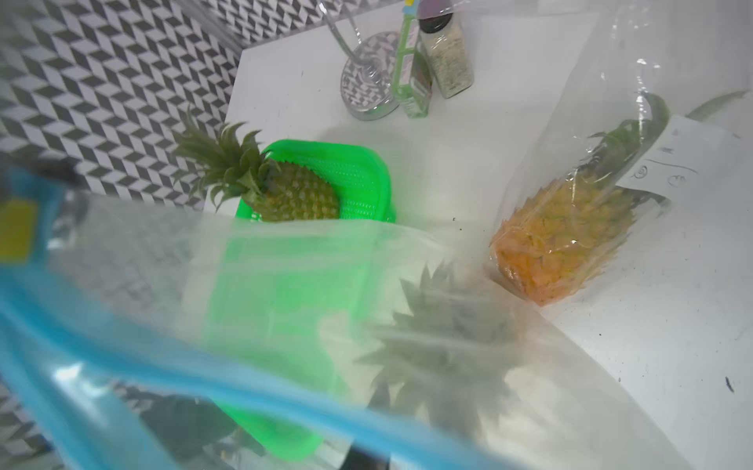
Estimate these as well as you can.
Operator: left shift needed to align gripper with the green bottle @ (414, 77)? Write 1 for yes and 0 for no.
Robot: 0
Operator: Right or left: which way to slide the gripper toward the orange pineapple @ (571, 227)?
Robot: right
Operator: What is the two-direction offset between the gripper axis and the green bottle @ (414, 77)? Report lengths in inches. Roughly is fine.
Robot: 1 in to the right and 5 in up
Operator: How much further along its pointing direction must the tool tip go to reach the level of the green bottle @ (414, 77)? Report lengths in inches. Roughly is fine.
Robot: 14 in
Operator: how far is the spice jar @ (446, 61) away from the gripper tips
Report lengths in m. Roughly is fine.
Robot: 0.39 m
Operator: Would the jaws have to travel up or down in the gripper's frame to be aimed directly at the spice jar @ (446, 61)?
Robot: up
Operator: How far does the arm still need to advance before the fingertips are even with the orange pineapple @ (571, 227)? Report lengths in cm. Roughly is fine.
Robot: 15 cm
